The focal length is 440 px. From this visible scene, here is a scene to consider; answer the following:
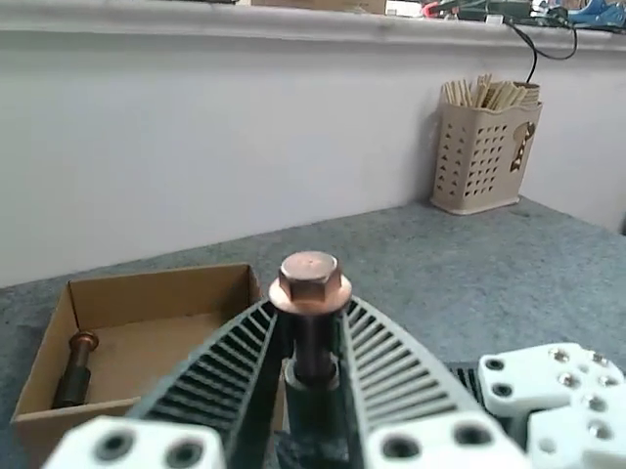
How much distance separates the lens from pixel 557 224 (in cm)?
64.0

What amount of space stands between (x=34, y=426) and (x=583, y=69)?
2.879 feet

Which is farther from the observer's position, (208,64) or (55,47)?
(208,64)

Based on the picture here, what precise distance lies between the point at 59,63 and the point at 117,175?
11.3 centimetres

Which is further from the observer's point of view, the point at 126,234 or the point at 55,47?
the point at 126,234

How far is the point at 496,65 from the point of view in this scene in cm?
66.4

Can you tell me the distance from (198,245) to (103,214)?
11.3 cm

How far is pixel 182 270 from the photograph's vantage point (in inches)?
15.27

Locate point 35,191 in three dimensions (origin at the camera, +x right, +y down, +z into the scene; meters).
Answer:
(-0.263, -0.041, 0.421)

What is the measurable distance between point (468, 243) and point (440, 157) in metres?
0.156

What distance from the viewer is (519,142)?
2.130ft

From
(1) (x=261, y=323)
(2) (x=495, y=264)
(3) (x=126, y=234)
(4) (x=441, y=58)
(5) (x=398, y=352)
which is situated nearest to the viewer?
(5) (x=398, y=352)

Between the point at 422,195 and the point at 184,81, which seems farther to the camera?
the point at 422,195

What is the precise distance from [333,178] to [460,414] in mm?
528

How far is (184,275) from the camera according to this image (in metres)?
0.389

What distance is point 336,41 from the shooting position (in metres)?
0.514

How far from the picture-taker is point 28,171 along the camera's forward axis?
1.348 ft

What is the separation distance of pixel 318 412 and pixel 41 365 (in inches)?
9.45

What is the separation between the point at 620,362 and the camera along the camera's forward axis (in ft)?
1.236

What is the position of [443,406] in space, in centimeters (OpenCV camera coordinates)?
(2.4, 3.2, 8.2)

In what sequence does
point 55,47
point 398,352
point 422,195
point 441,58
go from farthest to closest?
point 422,195 > point 441,58 > point 55,47 > point 398,352

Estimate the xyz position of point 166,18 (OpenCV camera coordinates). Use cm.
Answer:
(-13.1, -19.5, 39.7)

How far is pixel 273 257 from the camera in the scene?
0.515 metres
